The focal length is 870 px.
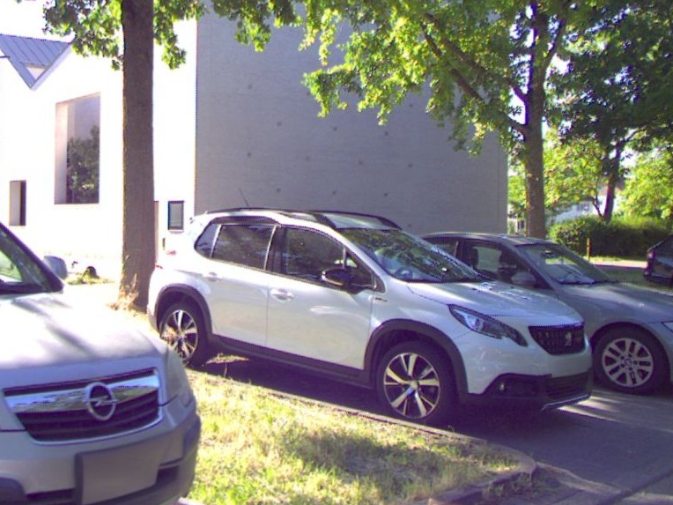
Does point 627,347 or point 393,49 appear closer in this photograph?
point 627,347

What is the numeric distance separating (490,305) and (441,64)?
14.5 metres

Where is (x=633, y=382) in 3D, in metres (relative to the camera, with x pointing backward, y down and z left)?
(-9.04, 1.15, -2.65)

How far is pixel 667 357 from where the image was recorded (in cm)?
897

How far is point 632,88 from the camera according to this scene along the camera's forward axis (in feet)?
101

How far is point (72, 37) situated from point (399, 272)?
32.0 ft

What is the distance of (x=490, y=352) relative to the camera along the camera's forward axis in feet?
22.0

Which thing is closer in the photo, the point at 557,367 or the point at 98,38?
the point at 557,367

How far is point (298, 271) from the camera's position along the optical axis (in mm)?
7676

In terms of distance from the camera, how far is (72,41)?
1462 cm

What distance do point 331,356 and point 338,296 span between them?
1.60 ft

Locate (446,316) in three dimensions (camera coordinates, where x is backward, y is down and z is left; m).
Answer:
(-6.83, 0.45, -0.76)

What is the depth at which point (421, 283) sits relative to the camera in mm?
7037

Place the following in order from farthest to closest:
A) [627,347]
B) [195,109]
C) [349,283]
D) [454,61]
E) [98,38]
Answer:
[195,109] > [454,61] > [98,38] > [627,347] > [349,283]

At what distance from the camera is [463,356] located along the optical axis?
22.1 feet

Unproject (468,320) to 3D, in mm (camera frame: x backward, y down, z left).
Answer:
(-6763, 465, -904)

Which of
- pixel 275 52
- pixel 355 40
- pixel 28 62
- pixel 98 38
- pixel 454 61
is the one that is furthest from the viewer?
pixel 28 62

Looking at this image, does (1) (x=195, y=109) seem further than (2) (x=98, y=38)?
Yes

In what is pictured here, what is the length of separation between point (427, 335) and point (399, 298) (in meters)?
0.35

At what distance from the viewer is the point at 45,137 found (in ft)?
122

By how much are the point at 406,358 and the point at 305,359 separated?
0.98 meters

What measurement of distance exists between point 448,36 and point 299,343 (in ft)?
45.1

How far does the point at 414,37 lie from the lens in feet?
63.5
